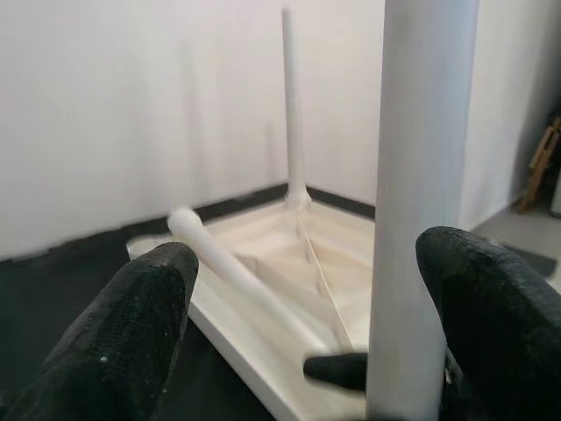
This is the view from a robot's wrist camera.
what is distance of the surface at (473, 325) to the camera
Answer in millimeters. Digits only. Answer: 74
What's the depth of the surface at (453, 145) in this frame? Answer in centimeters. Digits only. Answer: 14.0
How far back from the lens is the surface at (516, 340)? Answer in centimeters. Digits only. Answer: 6.3
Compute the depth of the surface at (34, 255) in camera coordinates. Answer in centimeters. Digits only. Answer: 58.1
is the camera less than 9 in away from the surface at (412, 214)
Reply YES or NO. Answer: YES
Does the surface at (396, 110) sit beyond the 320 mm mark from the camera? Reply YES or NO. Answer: NO
